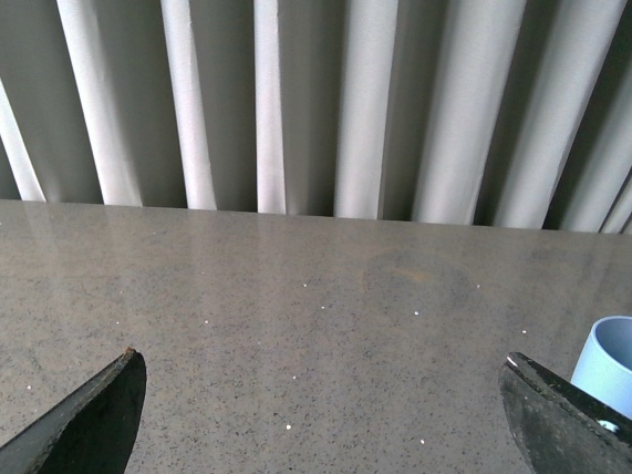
| the blue cup axial distance ahead of gripper | 157 millimetres. |
| Image up/down needed from the tool axis for the blue cup | Down. |
| the blue cup left-right relation to gripper | Right. |
